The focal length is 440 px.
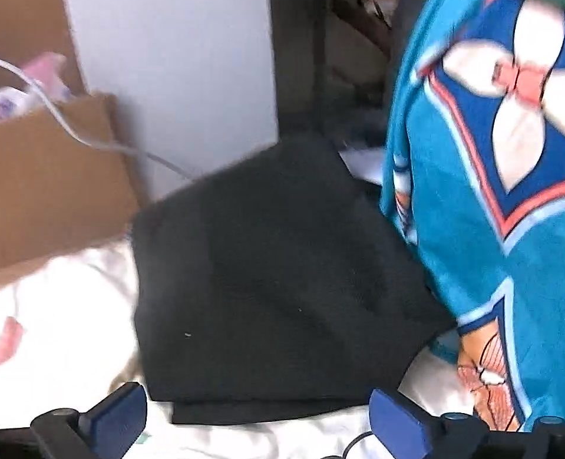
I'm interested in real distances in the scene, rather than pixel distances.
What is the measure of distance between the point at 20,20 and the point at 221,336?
70.9cm

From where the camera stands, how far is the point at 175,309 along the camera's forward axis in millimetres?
390

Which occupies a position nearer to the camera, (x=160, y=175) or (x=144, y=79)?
(x=144, y=79)

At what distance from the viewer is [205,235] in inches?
17.49

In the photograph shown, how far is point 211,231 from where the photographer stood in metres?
0.45

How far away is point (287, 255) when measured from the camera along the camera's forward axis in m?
0.41

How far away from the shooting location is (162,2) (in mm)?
462

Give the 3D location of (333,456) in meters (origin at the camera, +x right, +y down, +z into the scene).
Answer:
(0.040, 0.171, 0.300)

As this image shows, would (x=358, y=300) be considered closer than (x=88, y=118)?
Yes

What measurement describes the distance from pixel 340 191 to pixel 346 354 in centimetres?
18.9

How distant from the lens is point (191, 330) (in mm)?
377

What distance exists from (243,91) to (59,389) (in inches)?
16.89

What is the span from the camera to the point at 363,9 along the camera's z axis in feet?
2.82

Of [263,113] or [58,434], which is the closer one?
[58,434]

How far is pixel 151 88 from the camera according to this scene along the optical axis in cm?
52.1

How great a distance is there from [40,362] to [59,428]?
1.228 feet

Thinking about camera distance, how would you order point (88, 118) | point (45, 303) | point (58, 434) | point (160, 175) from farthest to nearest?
1. point (160, 175)
2. point (88, 118)
3. point (45, 303)
4. point (58, 434)

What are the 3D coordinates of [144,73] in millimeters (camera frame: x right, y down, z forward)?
(-169, -199, 507)

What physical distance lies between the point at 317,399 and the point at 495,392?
146 mm

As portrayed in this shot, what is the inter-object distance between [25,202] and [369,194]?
464 mm

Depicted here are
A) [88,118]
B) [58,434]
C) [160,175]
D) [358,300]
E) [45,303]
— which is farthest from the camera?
[160,175]

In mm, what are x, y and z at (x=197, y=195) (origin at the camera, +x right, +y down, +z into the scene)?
(-96, -40, 491)

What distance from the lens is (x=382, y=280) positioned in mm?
387
